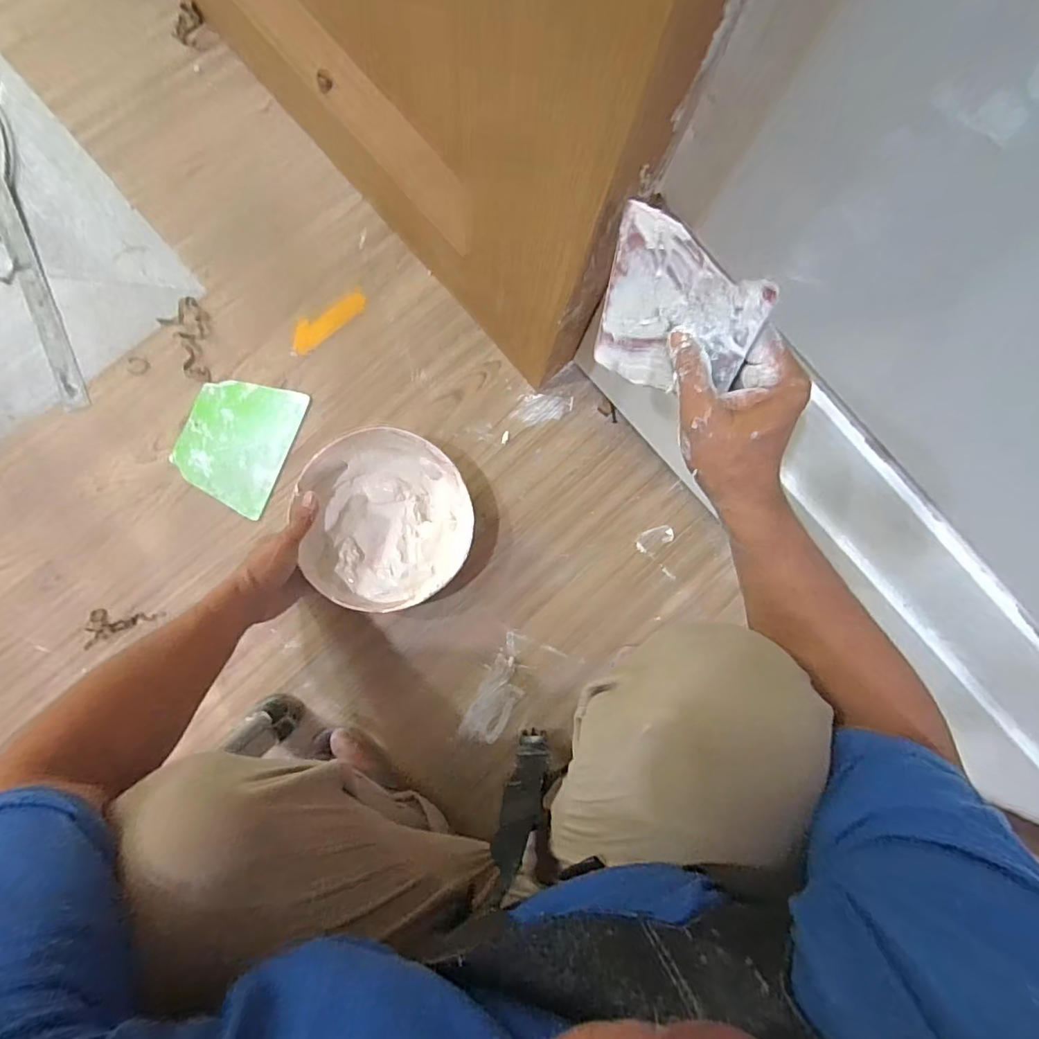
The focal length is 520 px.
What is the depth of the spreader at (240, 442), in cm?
66.0
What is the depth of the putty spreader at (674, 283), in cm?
34.6
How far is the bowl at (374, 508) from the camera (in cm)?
62.5
